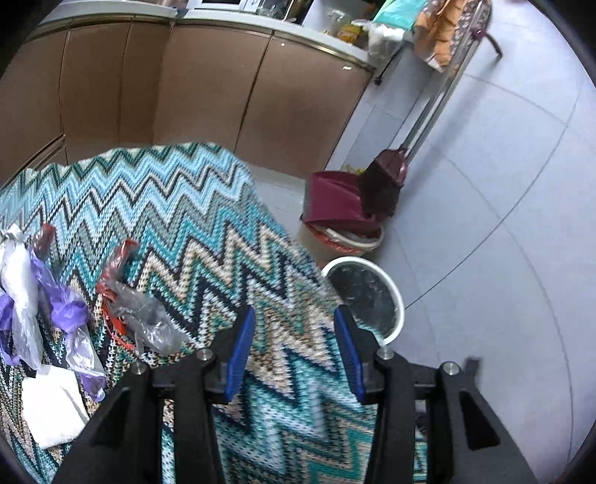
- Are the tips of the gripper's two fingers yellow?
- No, they are blue.
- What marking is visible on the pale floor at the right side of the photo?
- The pale floor is marked with thin, dark lines between its tiles.
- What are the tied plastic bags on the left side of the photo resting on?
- The patterned cloth.
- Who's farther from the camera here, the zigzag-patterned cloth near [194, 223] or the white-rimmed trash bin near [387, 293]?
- The white-rimmed trash bin.
